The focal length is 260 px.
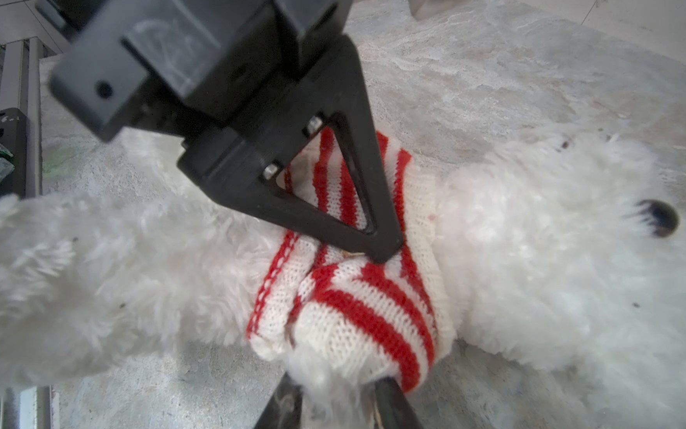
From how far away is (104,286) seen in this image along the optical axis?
9.2 centimetres

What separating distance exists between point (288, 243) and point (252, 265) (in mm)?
20

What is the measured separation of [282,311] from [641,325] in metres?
0.130

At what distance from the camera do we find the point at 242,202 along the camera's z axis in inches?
3.41

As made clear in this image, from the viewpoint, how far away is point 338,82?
0.284ft

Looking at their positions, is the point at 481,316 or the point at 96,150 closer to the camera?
the point at 481,316

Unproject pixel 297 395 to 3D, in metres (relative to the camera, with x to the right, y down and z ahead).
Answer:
(-0.014, 0.052, 0.076)

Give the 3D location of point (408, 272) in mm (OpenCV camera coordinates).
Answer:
(26, 22, 106)

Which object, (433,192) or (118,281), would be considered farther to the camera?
(433,192)

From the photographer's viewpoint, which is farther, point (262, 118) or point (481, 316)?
point (481, 316)

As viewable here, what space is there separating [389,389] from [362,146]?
0.075 meters

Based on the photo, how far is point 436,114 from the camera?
0.299 m

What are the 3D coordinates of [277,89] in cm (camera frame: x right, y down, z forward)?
(-2.1, -3.6, 8.2)

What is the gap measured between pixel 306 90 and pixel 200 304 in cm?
8.9

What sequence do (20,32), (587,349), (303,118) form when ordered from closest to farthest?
(303,118)
(587,349)
(20,32)

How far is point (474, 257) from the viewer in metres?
0.118

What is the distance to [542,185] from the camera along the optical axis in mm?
116

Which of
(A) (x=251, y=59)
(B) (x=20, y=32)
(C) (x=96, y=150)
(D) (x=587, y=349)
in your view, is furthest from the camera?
(B) (x=20, y=32)

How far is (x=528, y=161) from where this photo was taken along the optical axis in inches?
4.82

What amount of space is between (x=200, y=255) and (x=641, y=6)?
24.83 inches

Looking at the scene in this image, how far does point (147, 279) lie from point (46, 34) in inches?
22.23

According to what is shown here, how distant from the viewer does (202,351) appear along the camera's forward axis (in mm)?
158

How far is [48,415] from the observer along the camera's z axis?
0.136 meters
